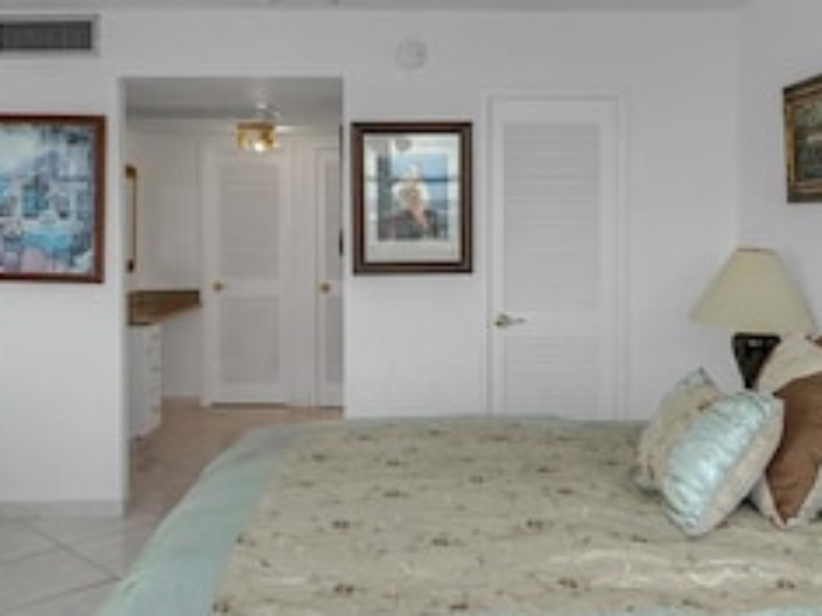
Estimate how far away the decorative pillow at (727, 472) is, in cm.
186.3
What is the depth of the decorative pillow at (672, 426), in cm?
214.6
